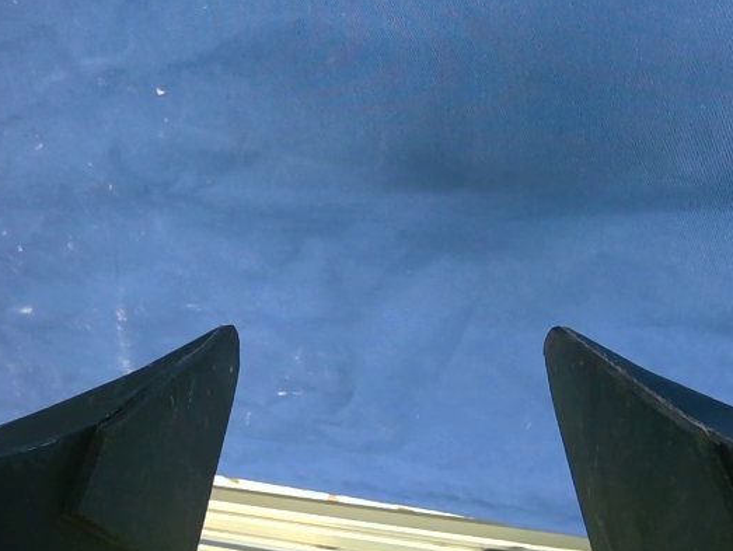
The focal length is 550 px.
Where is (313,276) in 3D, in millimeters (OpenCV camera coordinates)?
(-22, 1, 228)

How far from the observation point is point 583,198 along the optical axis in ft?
0.57

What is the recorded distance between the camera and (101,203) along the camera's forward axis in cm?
22.2

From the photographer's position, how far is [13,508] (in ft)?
0.21

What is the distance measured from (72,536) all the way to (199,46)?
0.472 feet

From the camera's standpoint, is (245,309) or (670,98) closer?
(670,98)

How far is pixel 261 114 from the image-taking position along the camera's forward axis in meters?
0.18

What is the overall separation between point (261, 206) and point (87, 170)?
0.07m

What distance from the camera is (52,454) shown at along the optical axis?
71 mm

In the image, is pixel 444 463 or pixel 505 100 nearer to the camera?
pixel 505 100

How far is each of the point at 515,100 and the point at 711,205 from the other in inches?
2.77

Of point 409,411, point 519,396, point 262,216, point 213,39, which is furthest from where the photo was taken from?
point 409,411

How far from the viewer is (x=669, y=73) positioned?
144 millimetres

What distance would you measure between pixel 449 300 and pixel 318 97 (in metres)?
0.09

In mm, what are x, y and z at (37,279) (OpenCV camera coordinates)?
(-156, 2, 268)

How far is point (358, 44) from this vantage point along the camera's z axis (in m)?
0.16

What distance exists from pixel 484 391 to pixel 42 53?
0.21 meters

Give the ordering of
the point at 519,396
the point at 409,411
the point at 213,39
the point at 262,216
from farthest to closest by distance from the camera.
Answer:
the point at 409,411 > the point at 519,396 > the point at 262,216 > the point at 213,39

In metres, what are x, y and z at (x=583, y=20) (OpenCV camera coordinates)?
(0.058, -0.068, 0.142)

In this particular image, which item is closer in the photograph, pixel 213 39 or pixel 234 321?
pixel 213 39

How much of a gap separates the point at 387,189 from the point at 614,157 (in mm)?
72

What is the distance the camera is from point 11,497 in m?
0.06

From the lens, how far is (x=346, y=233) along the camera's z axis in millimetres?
206
